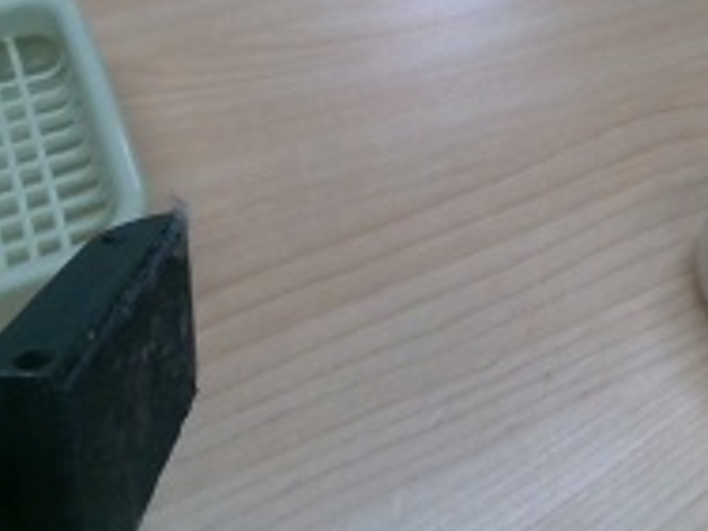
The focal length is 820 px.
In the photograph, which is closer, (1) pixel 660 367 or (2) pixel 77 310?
(2) pixel 77 310

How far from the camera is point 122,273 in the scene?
0.284 feet

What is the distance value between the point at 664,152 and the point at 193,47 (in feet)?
0.569

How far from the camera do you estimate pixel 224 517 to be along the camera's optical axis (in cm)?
20.2

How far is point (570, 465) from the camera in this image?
21.0 centimetres

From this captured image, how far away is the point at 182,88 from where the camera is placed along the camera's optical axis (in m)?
0.289

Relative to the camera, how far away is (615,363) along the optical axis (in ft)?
0.745

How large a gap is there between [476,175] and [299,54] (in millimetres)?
85

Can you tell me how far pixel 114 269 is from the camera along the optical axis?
0.286 feet

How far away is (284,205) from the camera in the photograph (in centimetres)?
25.9

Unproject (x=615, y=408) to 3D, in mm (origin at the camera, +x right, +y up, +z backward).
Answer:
(70, -38, -219)

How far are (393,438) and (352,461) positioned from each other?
0.48 inches

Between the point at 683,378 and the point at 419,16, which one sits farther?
the point at 419,16

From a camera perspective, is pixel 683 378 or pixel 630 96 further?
pixel 630 96

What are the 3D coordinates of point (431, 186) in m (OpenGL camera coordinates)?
(0.025, 0.026, -0.264)

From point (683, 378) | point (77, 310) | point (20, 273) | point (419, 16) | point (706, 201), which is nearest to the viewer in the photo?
point (77, 310)

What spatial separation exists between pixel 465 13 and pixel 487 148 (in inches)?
2.87

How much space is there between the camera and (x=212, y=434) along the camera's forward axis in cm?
21.4

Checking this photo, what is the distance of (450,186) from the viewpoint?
26.4 cm

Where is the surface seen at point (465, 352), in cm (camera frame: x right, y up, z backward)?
(3.1, -2.4, -22.9)

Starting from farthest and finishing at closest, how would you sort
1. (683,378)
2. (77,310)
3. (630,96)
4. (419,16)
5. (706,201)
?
(419,16) > (630,96) > (706,201) > (683,378) > (77,310)

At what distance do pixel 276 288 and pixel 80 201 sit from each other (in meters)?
0.061

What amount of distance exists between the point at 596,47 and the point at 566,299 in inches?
4.66
